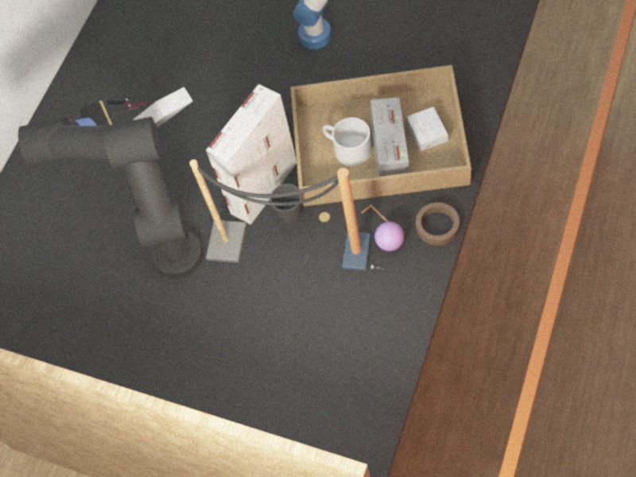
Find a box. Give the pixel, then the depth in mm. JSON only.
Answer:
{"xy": [389, 137], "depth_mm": 2307}

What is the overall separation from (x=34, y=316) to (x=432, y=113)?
3.501 feet

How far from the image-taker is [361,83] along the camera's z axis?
7.913 feet

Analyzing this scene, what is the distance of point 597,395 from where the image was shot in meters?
2.761

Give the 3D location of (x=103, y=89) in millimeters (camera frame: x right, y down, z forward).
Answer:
(-566, -394, 2574)

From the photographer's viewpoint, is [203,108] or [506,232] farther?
[506,232]

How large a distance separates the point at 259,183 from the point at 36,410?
2.339 feet

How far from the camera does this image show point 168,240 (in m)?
2.146

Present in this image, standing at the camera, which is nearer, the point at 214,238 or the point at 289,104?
the point at 214,238

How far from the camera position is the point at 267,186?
91.00 inches

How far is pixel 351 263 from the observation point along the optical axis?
2.232 m

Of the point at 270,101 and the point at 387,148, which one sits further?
the point at 387,148

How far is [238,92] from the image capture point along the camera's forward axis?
251.8 cm

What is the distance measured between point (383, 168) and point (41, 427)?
40.21 inches

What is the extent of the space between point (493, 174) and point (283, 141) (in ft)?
3.544

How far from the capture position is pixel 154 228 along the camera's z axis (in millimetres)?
2124

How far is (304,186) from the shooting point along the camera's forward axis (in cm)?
235.8

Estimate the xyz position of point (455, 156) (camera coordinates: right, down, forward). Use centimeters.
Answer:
(33.3, -19.8, 234.9)
